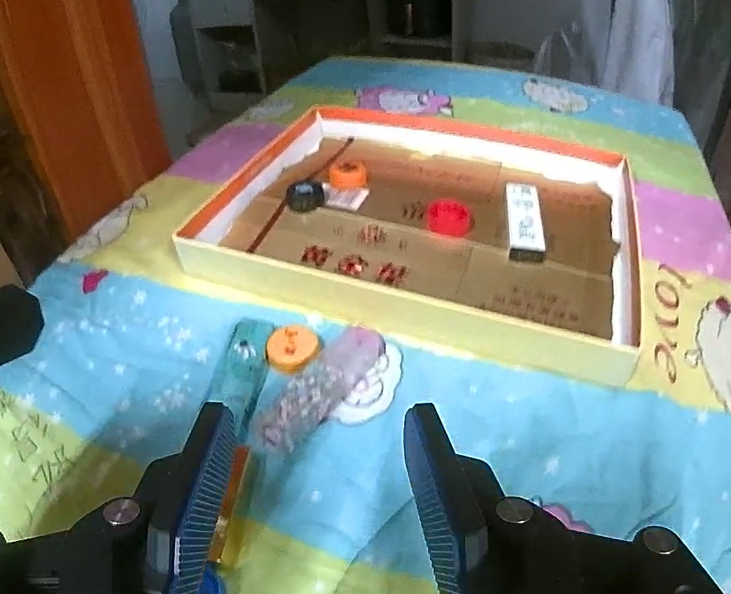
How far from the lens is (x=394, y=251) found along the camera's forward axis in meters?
0.340

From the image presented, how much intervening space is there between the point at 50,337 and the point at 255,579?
0.729 feet

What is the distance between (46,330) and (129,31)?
0.908 feet

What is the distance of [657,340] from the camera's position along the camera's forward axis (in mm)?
276

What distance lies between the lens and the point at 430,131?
437mm

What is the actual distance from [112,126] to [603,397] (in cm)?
43.4

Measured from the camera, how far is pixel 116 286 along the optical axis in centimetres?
33.2

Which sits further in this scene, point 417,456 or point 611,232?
point 611,232

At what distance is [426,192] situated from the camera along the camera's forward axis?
390mm

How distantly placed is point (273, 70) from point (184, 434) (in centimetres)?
205.4

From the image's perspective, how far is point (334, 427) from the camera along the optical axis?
247mm

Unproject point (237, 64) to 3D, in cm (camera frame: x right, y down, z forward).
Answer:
(-56.9, -106.1, 203.6)

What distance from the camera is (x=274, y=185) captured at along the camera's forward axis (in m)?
0.404

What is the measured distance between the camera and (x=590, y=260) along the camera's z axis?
1.070ft

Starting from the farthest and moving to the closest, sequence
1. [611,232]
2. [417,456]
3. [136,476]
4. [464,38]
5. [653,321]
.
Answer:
1. [464,38]
2. [611,232]
3. [653,321]
4. [136,476]
5. [417,456]

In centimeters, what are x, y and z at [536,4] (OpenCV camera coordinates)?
(76.1, -124.1, 177.8)

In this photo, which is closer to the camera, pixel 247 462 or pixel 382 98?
pixel 247 462

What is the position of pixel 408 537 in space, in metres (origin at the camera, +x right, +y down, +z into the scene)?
(0.021, 0.107, 0.203)

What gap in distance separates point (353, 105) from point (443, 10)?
4.575 feet

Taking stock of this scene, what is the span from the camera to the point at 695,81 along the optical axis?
4.190 ft

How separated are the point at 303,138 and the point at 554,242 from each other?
25.0 centimetres

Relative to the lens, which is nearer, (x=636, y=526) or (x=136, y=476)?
(x=636, y=526)

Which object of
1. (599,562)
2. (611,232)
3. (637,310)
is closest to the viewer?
(599,562)
